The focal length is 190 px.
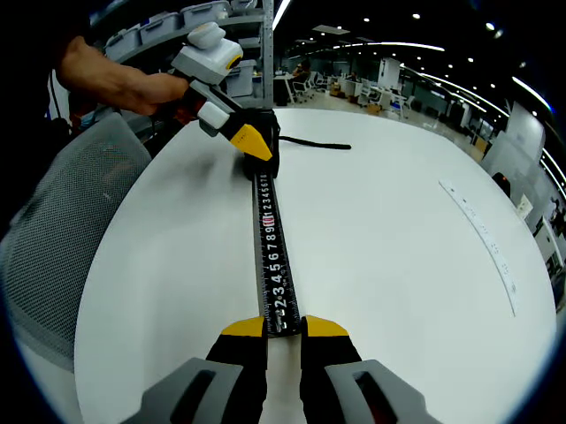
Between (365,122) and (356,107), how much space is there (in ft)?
13.253

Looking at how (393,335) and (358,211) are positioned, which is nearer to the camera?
(393,335)

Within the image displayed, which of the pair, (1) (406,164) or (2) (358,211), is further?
(1) (406,164)

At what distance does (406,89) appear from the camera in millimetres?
3212

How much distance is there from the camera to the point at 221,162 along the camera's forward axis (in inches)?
11.04

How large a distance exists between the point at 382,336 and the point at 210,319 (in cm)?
13.6

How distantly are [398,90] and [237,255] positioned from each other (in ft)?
18.268

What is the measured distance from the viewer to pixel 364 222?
0.642ft

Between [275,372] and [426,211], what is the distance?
26.7 cm

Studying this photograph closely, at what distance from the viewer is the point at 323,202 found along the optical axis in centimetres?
21.4

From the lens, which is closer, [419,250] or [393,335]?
[393,335]

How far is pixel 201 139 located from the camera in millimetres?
366

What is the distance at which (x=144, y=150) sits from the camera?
0.303m

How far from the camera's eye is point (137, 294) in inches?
4.99

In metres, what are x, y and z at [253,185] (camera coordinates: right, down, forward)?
(-0.040, -0.048, 0.222)

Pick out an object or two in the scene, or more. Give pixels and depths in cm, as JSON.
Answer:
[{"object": "blade", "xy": [269, 256], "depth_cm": 14.7}]

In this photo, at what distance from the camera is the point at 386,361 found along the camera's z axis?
0.328 feet

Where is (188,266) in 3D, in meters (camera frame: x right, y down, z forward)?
(-0.090, 0.038, 0.154)
